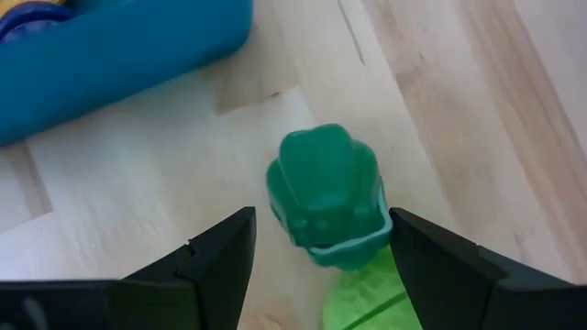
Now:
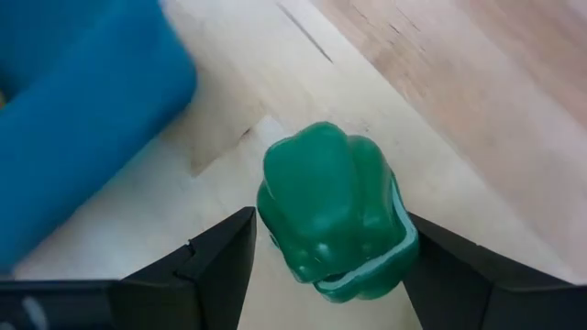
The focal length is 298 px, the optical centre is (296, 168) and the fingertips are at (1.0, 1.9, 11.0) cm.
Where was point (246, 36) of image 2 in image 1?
[302, 14]
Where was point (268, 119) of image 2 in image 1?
[296, 91]
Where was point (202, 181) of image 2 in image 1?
[222, 122]
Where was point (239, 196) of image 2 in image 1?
[252, 149]
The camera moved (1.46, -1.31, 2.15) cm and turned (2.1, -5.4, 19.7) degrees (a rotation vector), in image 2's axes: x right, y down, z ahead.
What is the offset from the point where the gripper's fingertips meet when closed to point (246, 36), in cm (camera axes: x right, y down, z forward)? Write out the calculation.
In image 1: (302, 14)
Lens distortion: small
Without the rotation = (302, 14) rotated by (-2.1, 5.4, -19.7) degrees = (280, 30)
Disparity in x = 280 - 246 = 34 px
Pixels from centre = 280 - 296 = -16 px
Depth = (focal length * move right - pixels from centre * move ahead) / disparity = (298 * 1.46 - (-16) * 2.15) / 34 = (435.08 - (-34.4)) / 34 = 469.48 / 34 = 13.8 cm
Right of the camera = (x - centre x) * depth / focal length = (246 - 296) * 13.8 / 298 = -2.3 cm
Down from the camera = (y - centre y) * depth / focal length = (36 - 168) * 13.8 / 298 = -6.1 cm
From the fingertips = (right, down, depth) - fingertips = (-2.3, -6.1, 13.8) - (1.0, 1.9, 11.0) = (-3.3, -8.0, 2.8) cm
If I closed now, would that point be between the fingertips? no
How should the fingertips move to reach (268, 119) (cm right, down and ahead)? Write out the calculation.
In image 1: (296, 91)
Lens distortion: small
Without the rotation = (296, 91) rotated by (-2.1, 5.4, -19.7) degrees = (300, 102)
Disparity in x = 300 - 268 = 32 px
Pixels from centre = 300 - 296 = 4 px
Depth = (focal length * move right - pixels from centre * move ahead) / disparity = (298 * 1.46 - 4 * 2.15) / 32 = (435.08 - 8.6) / 32 = 426.48 / 32 = 13.3 cm
Right of the camera = (x - centre x) * depth / focal length = (268 - 296) * 13.3 / 298 = -1.2 cm
Down from the camera = (y - centre y) * depth / focal length = (119 - 168) * 13.3 / 298 = -2.2 cm
From the fingertips = (right, down, depth) - fingertips = (-1.2, -2.2, 13.3) - (1.0, 1.9, 11.0) = (-2.2, -4.1, 2.3) cm
If I closed now, would that point be between the fingertips? no
